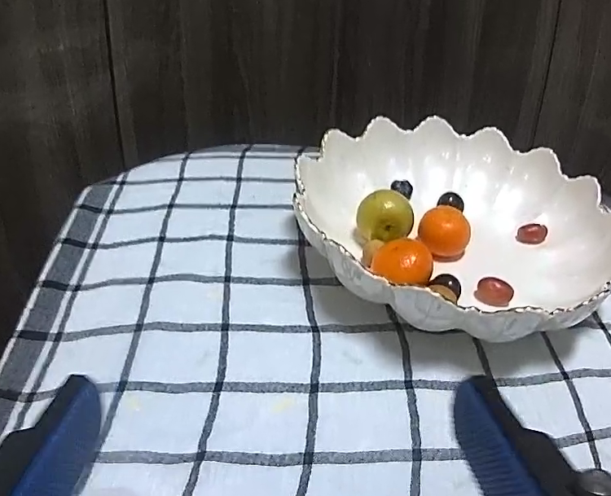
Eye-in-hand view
Camera distance of point (180, 458)? No need to be exact. Answer: 258 mm
Point (250, 384) and point (93, 192): which one is nearer to the camera? Answer: Point (250, 384)
what depth is point (606, 235) at
No need to be exact. Answer: 371 mm
